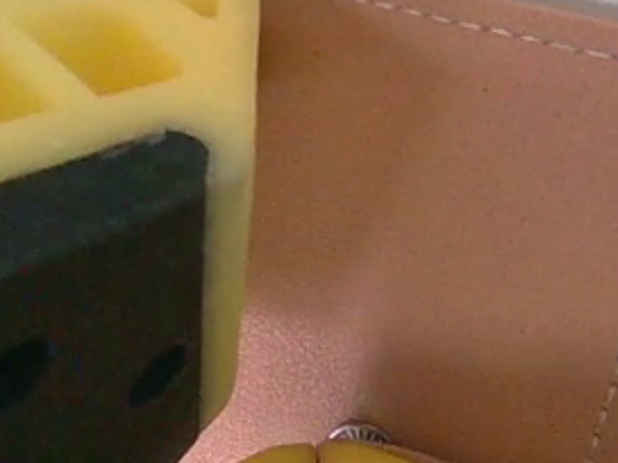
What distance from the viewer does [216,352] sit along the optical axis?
7.2 centimetres

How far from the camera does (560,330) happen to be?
88mm

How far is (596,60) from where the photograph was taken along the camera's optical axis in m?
0.079

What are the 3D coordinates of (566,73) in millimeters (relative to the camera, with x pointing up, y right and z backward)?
(15, 24, -81)

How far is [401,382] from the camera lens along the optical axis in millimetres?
98

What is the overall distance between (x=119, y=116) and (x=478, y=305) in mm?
47

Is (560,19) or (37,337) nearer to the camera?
(37,337)

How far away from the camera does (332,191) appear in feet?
0.310

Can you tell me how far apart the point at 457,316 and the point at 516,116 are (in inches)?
0.85

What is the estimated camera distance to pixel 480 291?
90 mm

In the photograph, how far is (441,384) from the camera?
95 mm

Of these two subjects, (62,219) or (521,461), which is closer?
(62,219)

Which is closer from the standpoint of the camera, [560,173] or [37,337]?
[37,337]

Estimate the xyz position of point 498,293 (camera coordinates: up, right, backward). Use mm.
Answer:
(-6, 19, -90)

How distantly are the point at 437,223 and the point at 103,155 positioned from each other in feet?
0.146

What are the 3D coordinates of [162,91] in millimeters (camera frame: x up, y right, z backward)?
(10, -10, -61)

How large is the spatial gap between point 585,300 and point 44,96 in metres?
0.055

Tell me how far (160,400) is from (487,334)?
3.7 centimetres

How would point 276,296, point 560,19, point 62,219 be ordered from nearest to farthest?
point 62,219
point 560,19
point 276,296

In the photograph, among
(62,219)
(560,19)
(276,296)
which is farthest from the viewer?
(276,296)

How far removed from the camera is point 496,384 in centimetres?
9.2

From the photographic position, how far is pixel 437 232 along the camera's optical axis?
0.091m

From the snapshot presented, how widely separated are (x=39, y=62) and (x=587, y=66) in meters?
0.048
